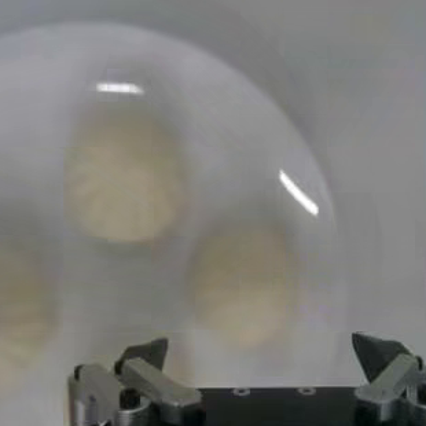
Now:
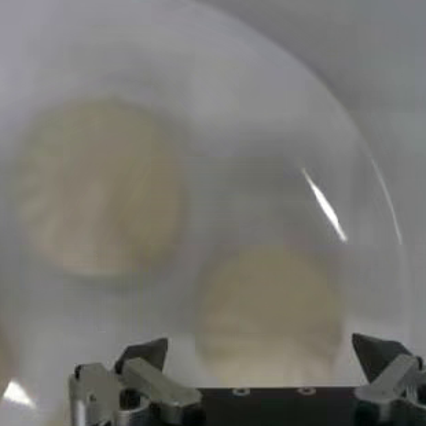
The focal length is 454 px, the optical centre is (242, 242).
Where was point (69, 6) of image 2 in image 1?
[106, 41]
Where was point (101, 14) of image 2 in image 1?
[128, 48]
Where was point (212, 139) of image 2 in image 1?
[203, 145]
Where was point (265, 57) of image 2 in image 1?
[243, 87]
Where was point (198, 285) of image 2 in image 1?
[193, 255]
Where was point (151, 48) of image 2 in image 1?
[163, 76]
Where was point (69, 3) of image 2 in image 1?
[106, 39]
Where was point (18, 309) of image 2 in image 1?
[55, 271]
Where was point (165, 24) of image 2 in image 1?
[174, 59]
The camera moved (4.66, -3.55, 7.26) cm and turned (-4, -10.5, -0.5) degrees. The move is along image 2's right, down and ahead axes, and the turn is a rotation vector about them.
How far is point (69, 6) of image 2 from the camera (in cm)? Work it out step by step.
In image 1: (106, 41)
Lens distortion: small
With the camera's turn undone = (106, 41) rotated by (4, 10.5, 0.5) degrees = (192, 9)
Shift in x = 192 - 69 = 123 px
Pixels from centre = 192 - 242 = -50 px
Depth = (focal length * move right - pixels from centre * move ahead) / shift = (454 * 4.66 - (-50) * 7.26) / 123 = (2115.64 - (-363)) / 123 = 2478.64 / 123 = 20.2 cm
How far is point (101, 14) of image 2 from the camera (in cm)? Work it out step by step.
In image 1: (128, 48)
Lens distortion: small
With the camera's turn undone = (128, 48) rotated by (4, 10.5, 0.5) degrees = (213, 15)
Shift in x = 213 - 101 = 112 px
Pixels from centre = 213 - 242 = -29 px
Depth = (focal length * move right - pixels from centre * move ahead) / shift = (454 * 4.66 - (-29) * 7.26) / 112 = (2115.64 - (-210.54)) / 112 = 2326.18 / 112 = 20.8 cm
